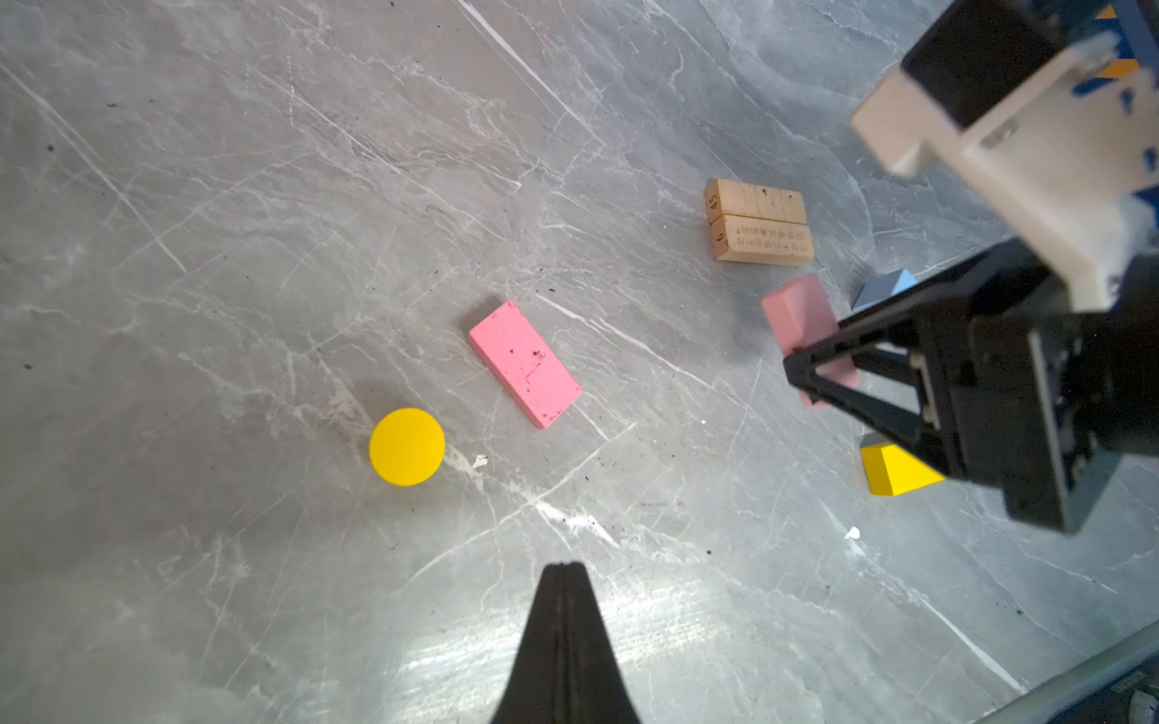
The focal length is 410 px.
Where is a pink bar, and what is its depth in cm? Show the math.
Location: (504, 338)
Endpoints: (487, 317), (562, 412)
Size in the image = sqrt((562 - 487)^2 + (412 - 317)^2) = 121 px
Real size: about 5.9 cm
Distance = focal length * real size / size in the image = 410 * 5.9 / 121 = 20.0 cm
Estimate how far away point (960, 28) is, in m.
0.120
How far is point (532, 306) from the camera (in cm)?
23.3
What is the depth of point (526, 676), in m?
0.063
